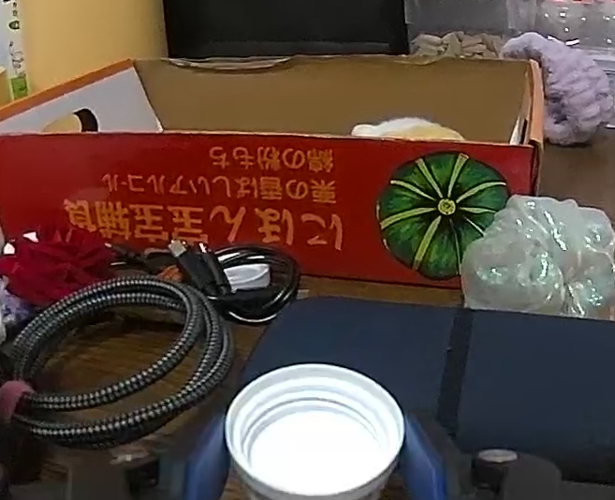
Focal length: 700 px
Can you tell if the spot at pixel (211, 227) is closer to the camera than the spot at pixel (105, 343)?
no
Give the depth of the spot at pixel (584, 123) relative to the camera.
roughly 51 cm
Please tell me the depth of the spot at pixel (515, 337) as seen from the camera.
roughly 22 cm
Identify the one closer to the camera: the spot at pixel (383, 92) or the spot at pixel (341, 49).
the spot at pixel (383, 92)
